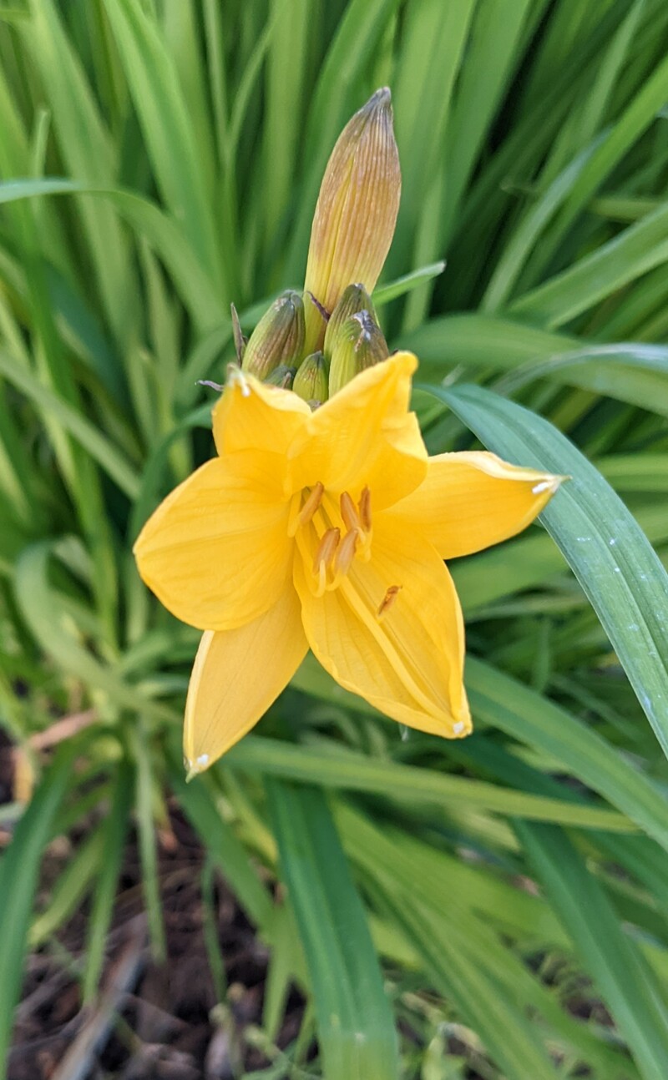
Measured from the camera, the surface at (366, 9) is 19 cm away.
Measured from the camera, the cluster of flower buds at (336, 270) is 15 cm away.
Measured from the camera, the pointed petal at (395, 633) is 15 cm away.
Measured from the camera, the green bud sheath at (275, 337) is 14 cm away.
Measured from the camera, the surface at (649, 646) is 14 cm away.
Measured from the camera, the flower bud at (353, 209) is 15 cm away.
